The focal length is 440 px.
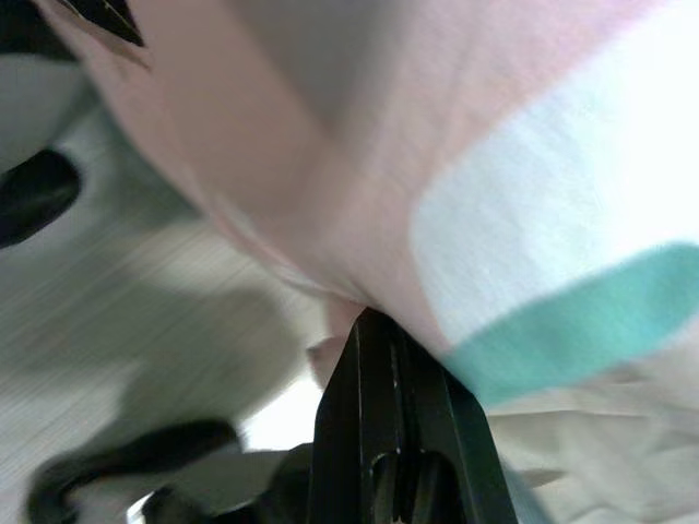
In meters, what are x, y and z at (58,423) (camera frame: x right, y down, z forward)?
(-0.310, 0.175, 0.473)

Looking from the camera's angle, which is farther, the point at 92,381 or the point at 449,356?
the point at 92,381

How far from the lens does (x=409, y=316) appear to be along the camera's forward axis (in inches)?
2.75

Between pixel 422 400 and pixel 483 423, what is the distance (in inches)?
0.40

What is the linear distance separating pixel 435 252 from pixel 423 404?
0.075ft

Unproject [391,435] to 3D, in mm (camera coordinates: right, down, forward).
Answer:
(6, 26, 64)

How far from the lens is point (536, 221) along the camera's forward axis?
0.185ft

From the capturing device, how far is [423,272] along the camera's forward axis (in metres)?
0.064

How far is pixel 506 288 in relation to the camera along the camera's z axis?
0.061 m

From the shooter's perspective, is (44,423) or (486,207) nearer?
(486,207)

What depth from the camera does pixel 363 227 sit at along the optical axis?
6.7 centimetres

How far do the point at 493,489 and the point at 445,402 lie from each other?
0.013 m

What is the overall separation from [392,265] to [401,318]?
0.010m

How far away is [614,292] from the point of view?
6.2cm

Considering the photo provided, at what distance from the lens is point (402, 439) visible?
0.065m

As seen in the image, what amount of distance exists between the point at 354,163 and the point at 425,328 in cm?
2.7

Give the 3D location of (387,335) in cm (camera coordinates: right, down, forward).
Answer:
(0.6, 1.3, 7.6)

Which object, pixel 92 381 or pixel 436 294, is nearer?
pixel 436 294

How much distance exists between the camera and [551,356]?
0.066 m

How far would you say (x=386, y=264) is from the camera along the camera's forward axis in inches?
2.66

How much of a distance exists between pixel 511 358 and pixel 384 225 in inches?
1.09
